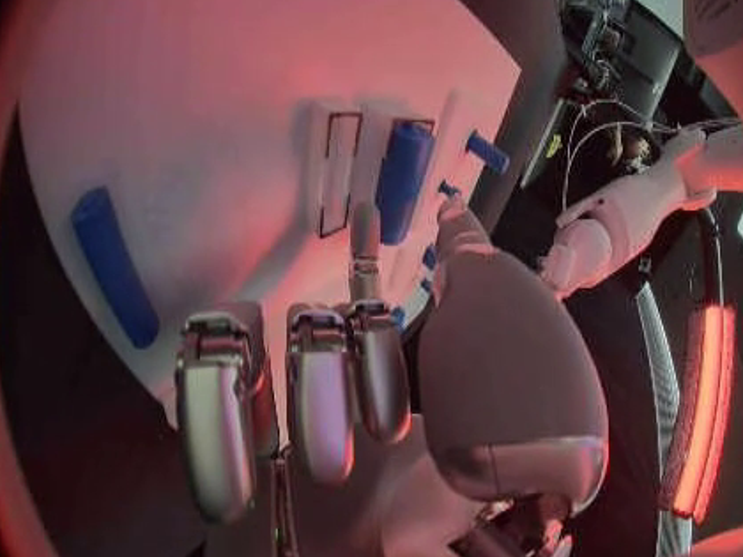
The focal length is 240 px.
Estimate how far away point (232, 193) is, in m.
0.082
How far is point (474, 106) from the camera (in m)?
0.202
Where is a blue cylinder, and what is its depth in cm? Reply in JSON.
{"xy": [411, 147], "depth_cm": 11.8}
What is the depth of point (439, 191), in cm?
23.1
